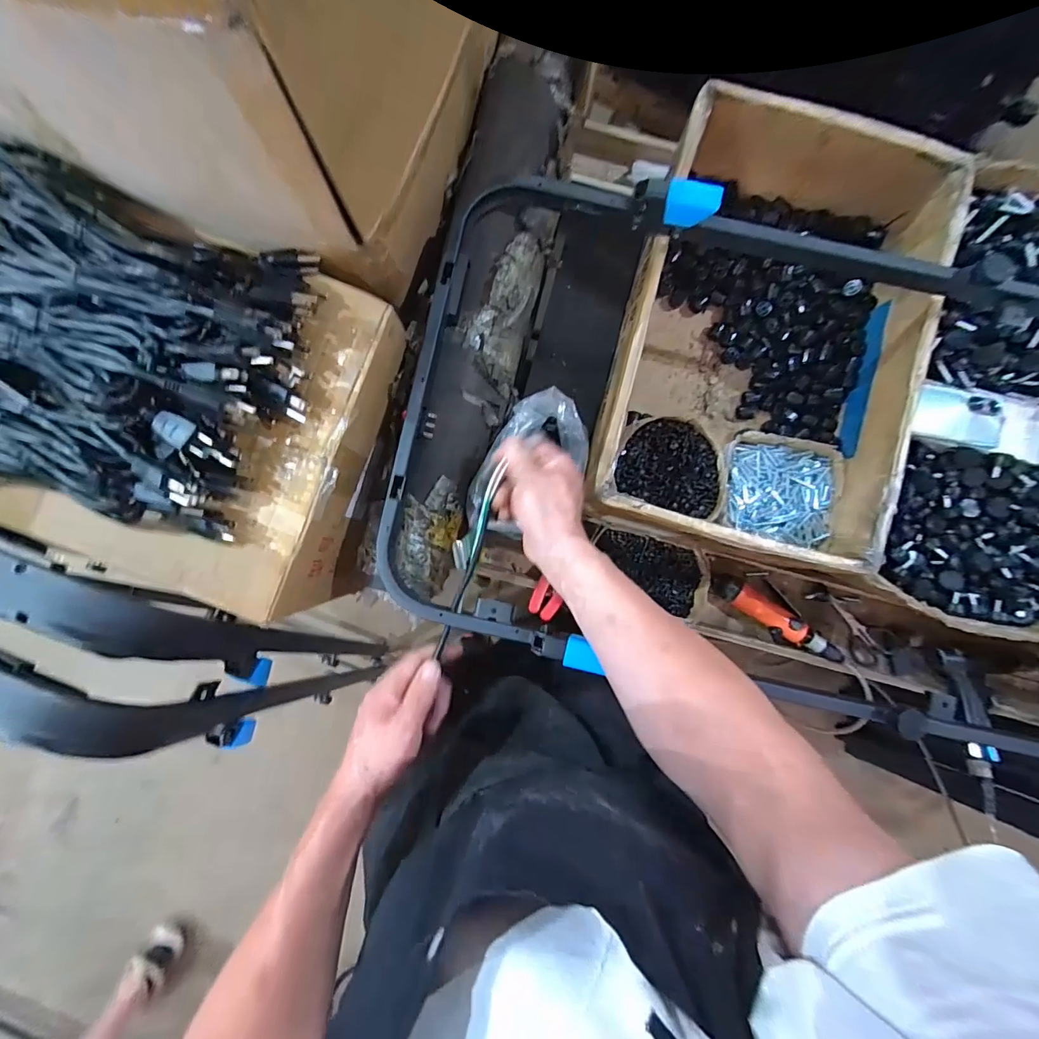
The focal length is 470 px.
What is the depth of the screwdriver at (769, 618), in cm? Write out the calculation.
Edge pixels: (716, 575), (836, 662)
True span parallel to the image plane ≈ 23.1 cm
Span in the image = √((836 − 716)² + (662 − 575)²) = 148 px
Distance = focal length × true span ÷ span in the image = 470 × 23.1 ÷ 148 = 73.4 cm
